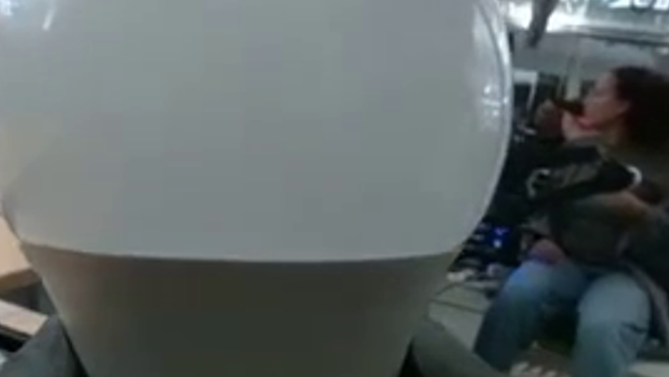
[INFO] camera depth of the white frosted globe lightbulb located at (243, 178) (cm): 6.5
[INFO] the surface at (123, 253) camera range (cm): 6.6
[INFO] measured depth of the surface at (390, 48) (cm): 6.9
[INFO] the surface at (390, 48) distance from the white frosted globe lightbulb located at (243, 178) (cm): 1.6
